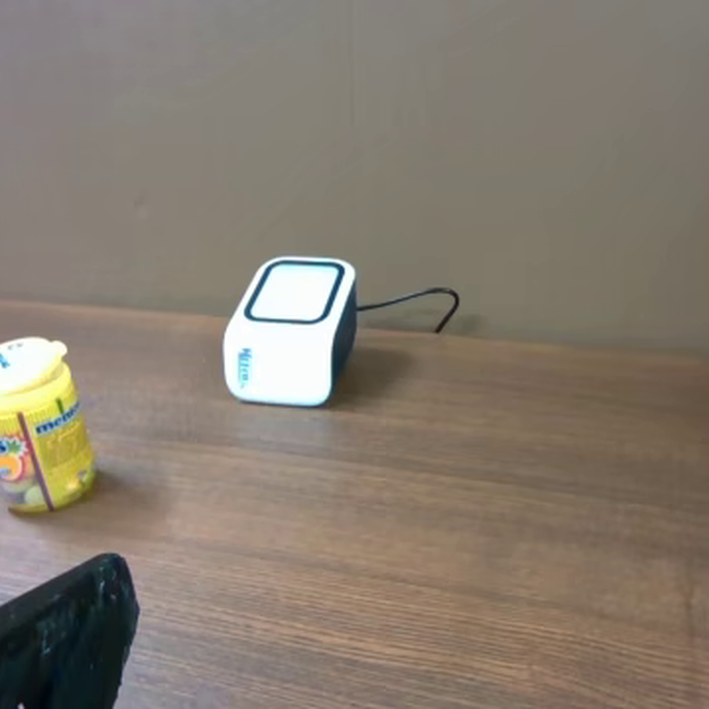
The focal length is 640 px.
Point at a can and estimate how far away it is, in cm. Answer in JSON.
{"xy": [18, 390], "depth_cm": 36.2}
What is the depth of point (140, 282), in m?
0.715
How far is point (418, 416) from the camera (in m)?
0.507
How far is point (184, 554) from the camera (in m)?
0.367
